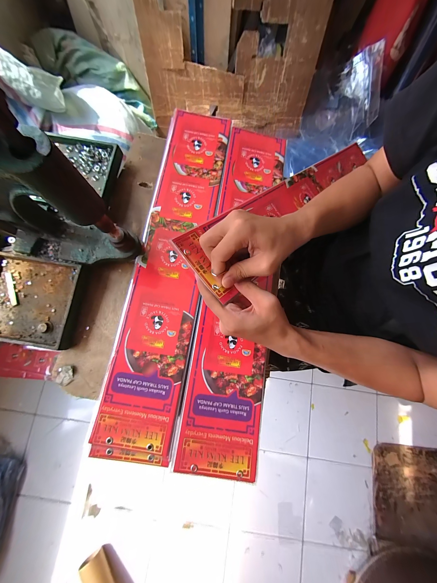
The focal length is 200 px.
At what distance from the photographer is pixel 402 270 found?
238mm

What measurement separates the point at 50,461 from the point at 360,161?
1648 mm

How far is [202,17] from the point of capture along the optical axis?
2.933ft

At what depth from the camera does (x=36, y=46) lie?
106.1 cm

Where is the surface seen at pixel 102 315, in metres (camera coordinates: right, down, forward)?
(-0.190, 0.039, 0.326)

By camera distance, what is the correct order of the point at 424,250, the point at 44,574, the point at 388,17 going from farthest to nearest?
the point at 388,17, the point at 44,574, the point at 424,250

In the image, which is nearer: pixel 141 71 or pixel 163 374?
pixel 163 374

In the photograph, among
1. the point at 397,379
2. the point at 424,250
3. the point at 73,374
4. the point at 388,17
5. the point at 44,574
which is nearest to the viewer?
the point at 424,250

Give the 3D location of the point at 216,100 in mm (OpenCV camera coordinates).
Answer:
(-11, -1046, 1095)

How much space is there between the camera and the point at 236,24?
34.46 inches

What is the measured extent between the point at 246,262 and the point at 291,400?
1027 millimetres

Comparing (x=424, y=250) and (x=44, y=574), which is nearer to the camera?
(x=424, y=250)

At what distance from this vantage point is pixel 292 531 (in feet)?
3.00

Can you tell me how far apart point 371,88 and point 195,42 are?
1013 millimetres

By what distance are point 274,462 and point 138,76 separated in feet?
7.18

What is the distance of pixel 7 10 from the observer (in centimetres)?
94.2

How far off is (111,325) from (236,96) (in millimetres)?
1366

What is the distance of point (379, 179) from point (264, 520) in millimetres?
1344

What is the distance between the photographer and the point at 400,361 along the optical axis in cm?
28.8

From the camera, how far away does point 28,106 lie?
31.95 inches

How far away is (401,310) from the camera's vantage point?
311mm

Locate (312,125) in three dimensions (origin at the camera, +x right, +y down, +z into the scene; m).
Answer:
(0.559, -0.985, 1.189)
